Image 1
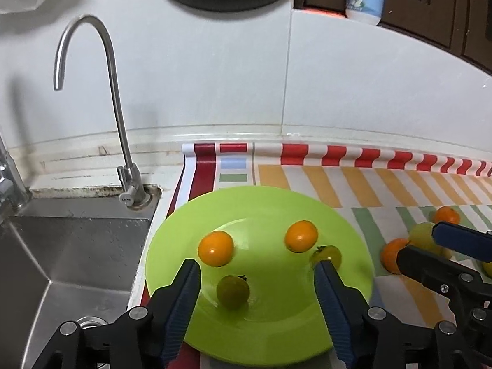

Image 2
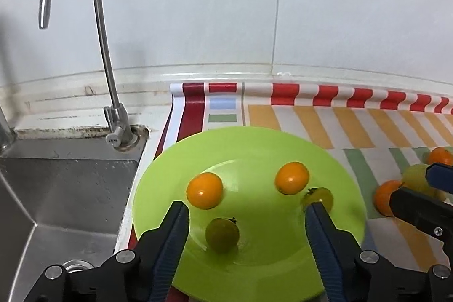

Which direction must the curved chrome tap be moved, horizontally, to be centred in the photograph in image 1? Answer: right
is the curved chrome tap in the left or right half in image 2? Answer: left
